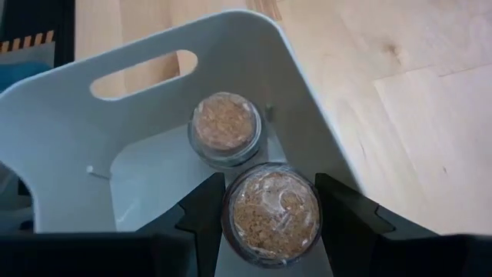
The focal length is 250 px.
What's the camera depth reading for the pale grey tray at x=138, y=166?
180mm.
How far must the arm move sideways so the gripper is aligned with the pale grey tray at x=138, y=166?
Left 89mm.
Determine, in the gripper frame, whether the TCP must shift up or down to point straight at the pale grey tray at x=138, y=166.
Down.
